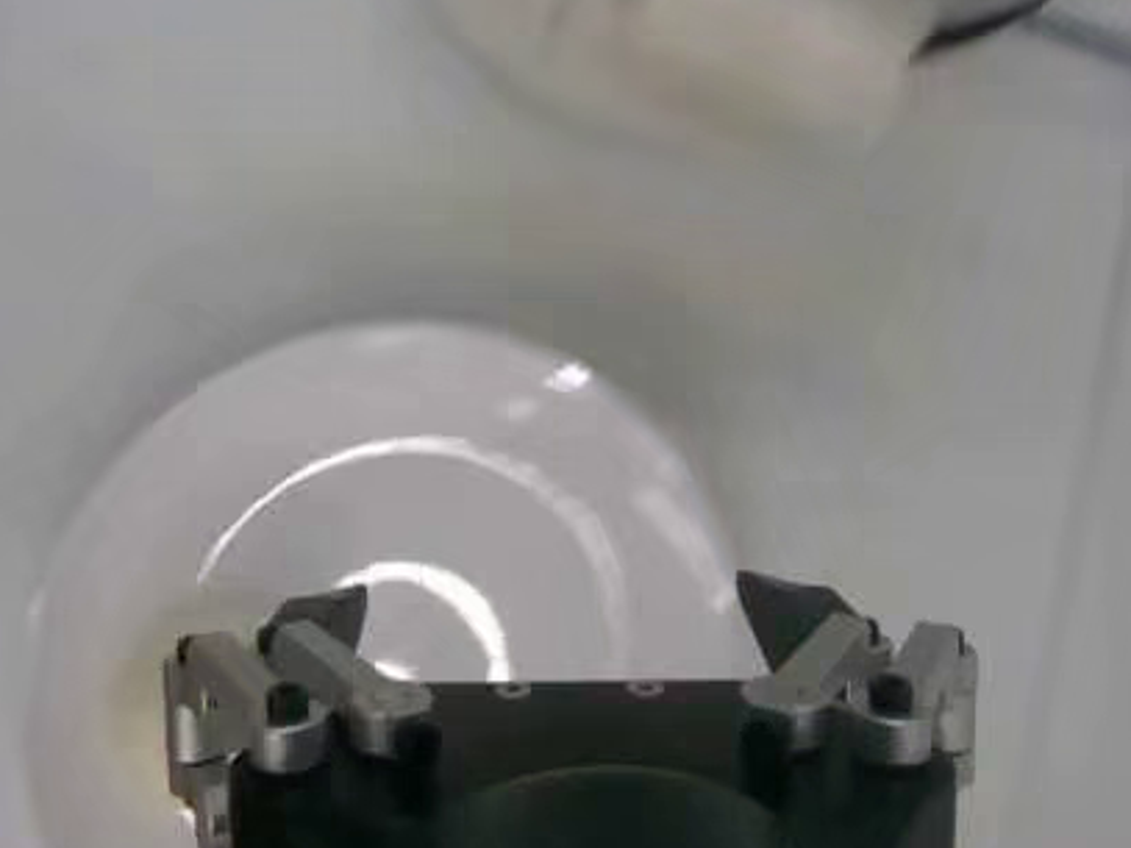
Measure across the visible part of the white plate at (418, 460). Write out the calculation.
Physical size ≈ 28.5 cm
Edges: (30, 685), (676, 453)
Size in the image = √((676 − 30)² + (685 − 453)²) = 686 px
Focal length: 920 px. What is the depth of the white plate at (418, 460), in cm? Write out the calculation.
Distance from the camera = focal length × physical size / size in the image = 920 × 28.5 / 686 = 38.2 cm
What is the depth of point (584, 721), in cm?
15.3
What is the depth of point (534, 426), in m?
0.408
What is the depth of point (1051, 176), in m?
0.496
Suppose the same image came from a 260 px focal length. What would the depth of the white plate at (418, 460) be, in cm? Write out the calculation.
Distance from the camera = focal length × physical size / size in the image = 260 × 28.5 / 686 = 10.8 cm
